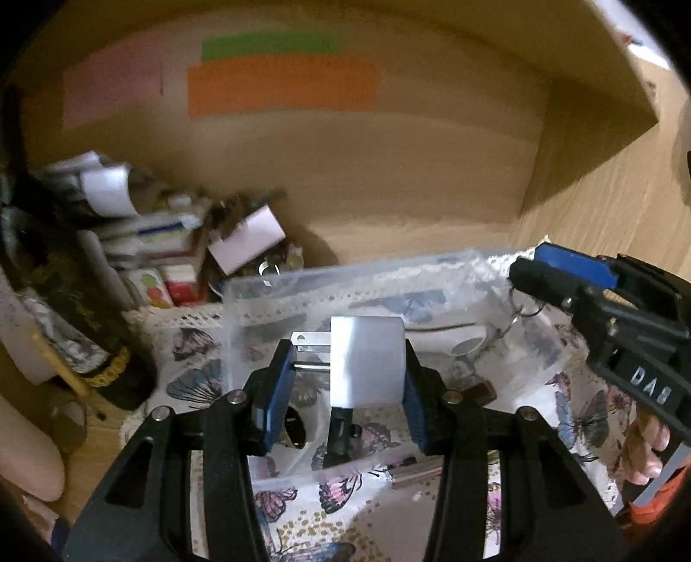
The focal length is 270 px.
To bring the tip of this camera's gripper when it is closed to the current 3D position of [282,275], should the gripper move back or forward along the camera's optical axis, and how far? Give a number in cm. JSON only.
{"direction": "forward", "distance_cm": 8.6}

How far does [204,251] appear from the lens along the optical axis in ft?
0.747

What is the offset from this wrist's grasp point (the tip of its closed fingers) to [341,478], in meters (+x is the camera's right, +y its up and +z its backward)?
(-0.002, -0.111, -0.023)

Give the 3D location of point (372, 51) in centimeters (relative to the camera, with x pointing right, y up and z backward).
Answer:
(3.0, 24.6, -20.7)

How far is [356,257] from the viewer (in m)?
0.382

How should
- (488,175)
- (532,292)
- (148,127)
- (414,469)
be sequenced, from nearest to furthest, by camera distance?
(532,292) < (414,469) < (148,127) < (488,175)

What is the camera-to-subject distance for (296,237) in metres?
0.333

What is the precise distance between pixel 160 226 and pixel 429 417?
0.718ft

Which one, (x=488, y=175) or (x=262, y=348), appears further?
(x=488, y=175)

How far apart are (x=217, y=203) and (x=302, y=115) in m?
0.138

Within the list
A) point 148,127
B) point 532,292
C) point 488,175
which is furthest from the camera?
point 488,175

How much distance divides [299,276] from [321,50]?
23.4 cm

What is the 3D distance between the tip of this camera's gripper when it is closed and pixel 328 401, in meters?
0.102

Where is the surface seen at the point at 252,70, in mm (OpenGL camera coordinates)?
(-93, 209, -193)

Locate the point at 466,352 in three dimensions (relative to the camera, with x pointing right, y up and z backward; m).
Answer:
(0.122, -0.074, -0.241)

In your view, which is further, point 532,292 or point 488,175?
point 488,175

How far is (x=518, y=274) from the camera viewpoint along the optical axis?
0.119m

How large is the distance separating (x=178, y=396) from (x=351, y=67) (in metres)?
0.363

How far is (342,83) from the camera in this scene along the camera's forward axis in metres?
0.228

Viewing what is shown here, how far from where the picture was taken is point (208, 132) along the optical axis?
22.1 centimetres

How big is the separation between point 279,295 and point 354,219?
155mm

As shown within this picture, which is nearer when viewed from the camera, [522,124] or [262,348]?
[262,348]

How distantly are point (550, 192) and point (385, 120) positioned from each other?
1.027 feet

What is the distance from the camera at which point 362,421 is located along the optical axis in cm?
19.2

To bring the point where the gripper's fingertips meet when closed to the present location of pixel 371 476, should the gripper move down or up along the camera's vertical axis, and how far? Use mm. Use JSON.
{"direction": "down", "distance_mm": 111}

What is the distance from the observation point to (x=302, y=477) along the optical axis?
10.0 centimetres

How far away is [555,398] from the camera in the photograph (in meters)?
0.198
